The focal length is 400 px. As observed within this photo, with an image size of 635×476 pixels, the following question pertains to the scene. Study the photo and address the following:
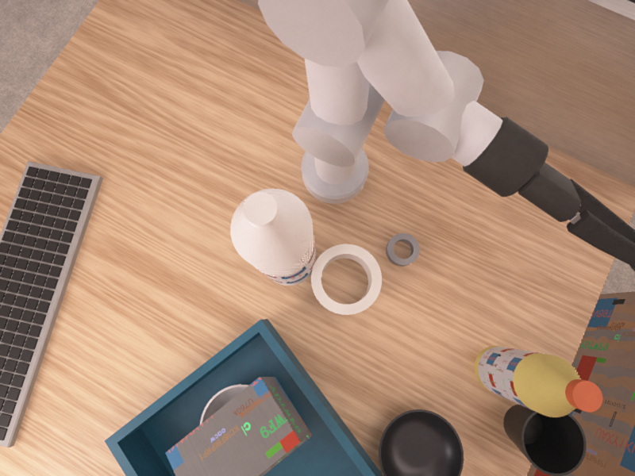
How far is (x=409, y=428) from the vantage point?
59.8 cm

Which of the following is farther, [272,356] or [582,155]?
[582,155]

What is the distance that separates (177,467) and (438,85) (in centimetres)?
54.6

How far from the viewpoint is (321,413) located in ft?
1.763

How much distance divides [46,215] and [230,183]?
1.002 feet

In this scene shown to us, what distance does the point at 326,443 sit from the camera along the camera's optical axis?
0.597 m

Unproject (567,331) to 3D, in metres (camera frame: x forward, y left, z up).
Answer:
(0.627, -0.393, -0.146)

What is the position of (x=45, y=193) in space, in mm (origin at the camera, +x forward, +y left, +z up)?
(664, 452, 75)

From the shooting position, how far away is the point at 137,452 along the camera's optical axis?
558mm

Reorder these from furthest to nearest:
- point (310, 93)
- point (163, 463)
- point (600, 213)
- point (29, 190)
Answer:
1. point (29, 190)
2. point (163, 463)
3. point (600, 213)
4. point (310, 93)

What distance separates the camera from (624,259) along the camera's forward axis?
443 mm

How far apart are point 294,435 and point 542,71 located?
23.01 inches

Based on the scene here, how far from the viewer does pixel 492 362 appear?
56.1 centimetres

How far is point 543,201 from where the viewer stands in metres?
0.434

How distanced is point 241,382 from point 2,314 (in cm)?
39.1

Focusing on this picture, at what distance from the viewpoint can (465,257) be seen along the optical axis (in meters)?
0.651

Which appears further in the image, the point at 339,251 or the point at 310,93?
the point at 339,251
